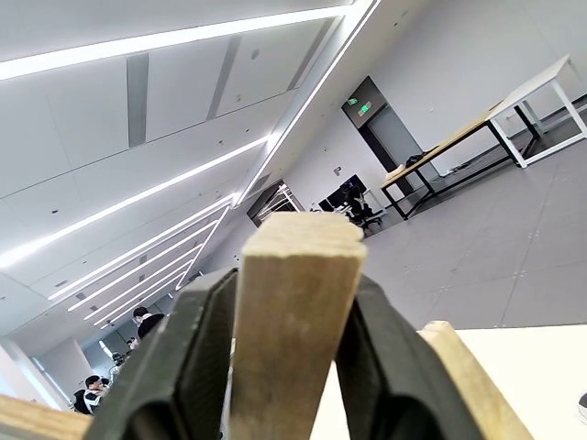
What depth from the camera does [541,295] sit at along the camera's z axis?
135.0 cm

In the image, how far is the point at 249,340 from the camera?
0.070m

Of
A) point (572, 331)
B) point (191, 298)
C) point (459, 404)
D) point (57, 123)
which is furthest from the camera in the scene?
point (57, 123)

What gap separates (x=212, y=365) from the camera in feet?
0.233

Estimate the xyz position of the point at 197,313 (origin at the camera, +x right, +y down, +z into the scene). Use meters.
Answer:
(-0.023, 0.018, 0.070)

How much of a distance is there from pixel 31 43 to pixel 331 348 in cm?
198.5

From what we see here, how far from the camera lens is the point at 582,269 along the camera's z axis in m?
1.307

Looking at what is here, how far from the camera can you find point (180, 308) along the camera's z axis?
0.071 m

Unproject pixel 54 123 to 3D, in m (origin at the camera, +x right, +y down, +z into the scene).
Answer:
(-1.484, -0.753, 1.745)

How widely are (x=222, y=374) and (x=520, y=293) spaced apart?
6.066 feet

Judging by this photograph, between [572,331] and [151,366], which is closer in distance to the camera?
[151,366]

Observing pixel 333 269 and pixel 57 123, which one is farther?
pixel 57 123

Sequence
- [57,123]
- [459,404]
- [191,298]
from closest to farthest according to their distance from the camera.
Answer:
[459,404], [191,298], [57,123]

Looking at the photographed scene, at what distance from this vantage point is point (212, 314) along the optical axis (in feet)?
0.234

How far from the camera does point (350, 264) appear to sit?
0.213 feet

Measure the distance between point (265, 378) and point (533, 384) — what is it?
445 mm

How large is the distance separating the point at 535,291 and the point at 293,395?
1.827 metres

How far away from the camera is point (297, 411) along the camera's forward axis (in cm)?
7.7

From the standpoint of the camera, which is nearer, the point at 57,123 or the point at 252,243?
the point at 252,243

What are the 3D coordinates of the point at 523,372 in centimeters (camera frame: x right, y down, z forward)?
(31.6, 17.6, 37.4)

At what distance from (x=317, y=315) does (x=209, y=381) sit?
0.103ft

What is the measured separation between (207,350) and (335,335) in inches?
1.25

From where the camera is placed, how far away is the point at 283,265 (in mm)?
65
